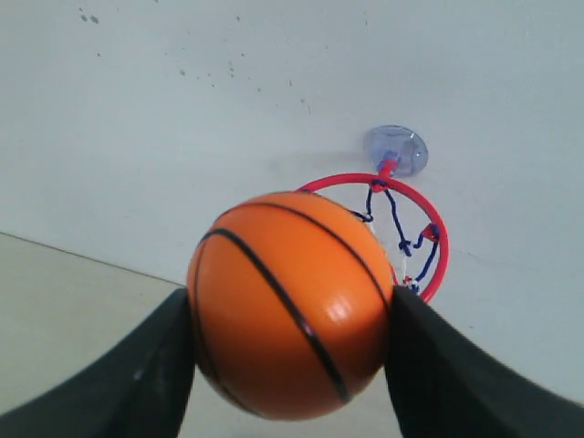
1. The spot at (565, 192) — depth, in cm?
25.1 cm.
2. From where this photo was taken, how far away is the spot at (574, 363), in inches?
13.5 in.
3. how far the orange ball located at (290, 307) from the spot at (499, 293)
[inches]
11.0 in.
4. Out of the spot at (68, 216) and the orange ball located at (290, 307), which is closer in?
The orange ball located at (290, 307).
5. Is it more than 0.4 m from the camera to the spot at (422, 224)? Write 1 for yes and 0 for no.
0
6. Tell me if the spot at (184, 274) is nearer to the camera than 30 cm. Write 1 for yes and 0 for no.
0
